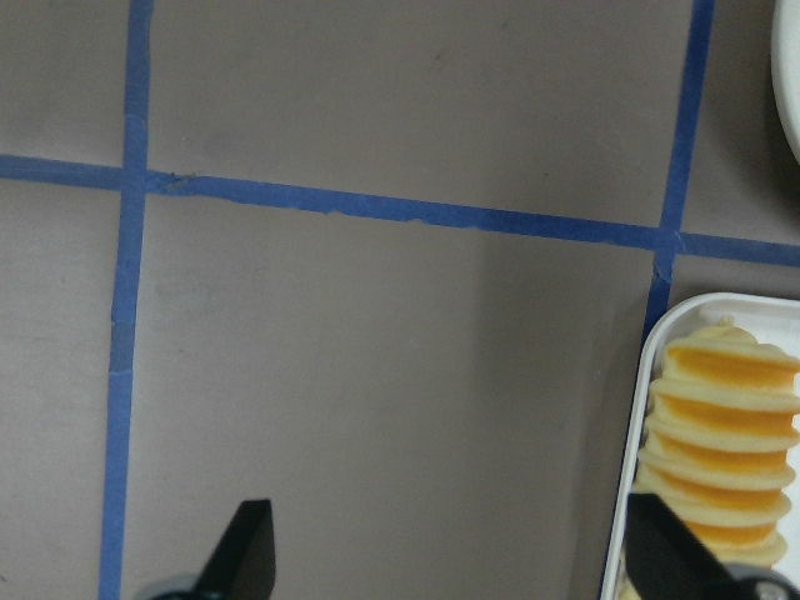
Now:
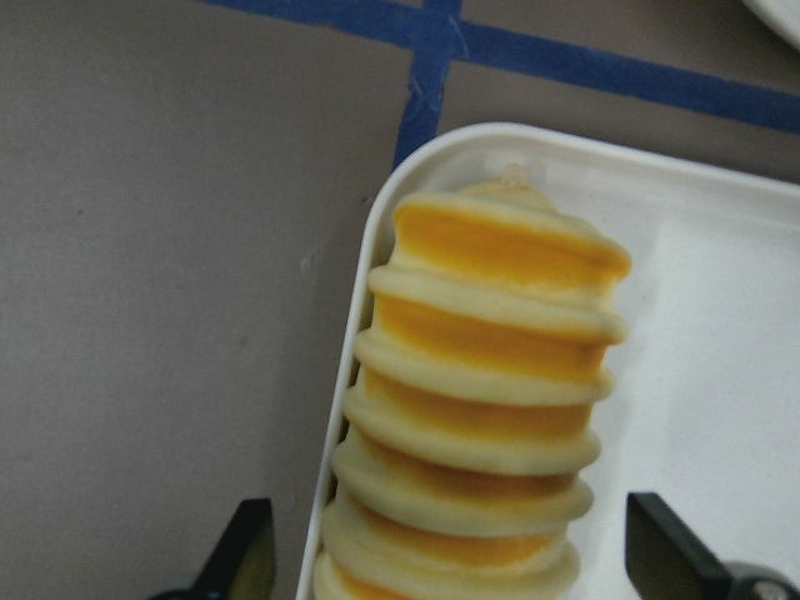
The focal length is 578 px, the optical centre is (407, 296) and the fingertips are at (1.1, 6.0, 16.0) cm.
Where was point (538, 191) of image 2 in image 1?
[744, 330]
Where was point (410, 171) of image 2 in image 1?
[669, 324]
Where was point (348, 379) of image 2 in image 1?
[638, 444]
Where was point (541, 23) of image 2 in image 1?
[727, 229]
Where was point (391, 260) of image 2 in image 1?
[667, 376]
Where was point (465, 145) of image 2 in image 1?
[698, 306]
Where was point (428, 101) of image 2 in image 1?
[664, 278]
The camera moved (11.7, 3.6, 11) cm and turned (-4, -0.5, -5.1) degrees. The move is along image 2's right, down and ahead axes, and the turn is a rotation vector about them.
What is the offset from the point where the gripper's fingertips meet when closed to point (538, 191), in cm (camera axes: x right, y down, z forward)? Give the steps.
Match in image 1: (744, 330)
Lens distortion: small
With the camera's turn undone = (744, 330) rotated by (4, 0.5, 5.1) degrees = (747, 320)
Shift in x = 747 - 538 = 209 px
Pixels from centre = 747 - 407 = 340 px
Depth = (focal length * move right - pixels from centre * move ahead) / shift = (578 * 11.7 - 340 * 11) / 209 = (6762.6 - 3740) / 209 = 3022.6 / 209 = 14.5 cm
Right of the camera = (x - centre x) * depth / focal length = (538 - 407) * 14.5 / 578 = 3.3 cm
Down from the camera = (y - centre y) * depth / focal length = (191 - 296) * 14.5 / 578 = -2.6 cm
From the fingertips = (right, down, depth) - fingertips = (3.3, -2.6, 14.5) - (1.1, 6.0, 16.0) = (2.2, -8.6, -1.5) cm
Between the fingers? no
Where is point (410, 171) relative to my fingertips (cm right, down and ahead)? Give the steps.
Match in image 1: (669, 324)
Lens distortion: small
With the camera's turn undone = (669, 324) rotated by (4, 0.5, 5.1) degrees = (673, 307)
Shift in x = 673 - 410 = 263 px
Pixels from centre = 673 - 407 = 266 px
Depth = (focal length * move right - pixels from centre * move ahead) / shift = (578 * 11.7 - 266 * 11) / 263 = (6762.6 - 2926) / 263 = 3836.6 / 263 = 14.6 cm
Right of the camera = (x - centre x) * depth / focal length = (410 - 407) * 14.6 / 578 = 0.1 cm
Down from the camera = (y - centre y) * depth / focal length = (171 - 296) * 14.6 / 578 = -3.2 cm
From the fingertips = (right, down, depth) - fingertips = (0.1, -3.2, 14.6) - (1.1, 6.0, 16.0) = (-1.0, -9.2, -1.4) cm
Between the fingers? no
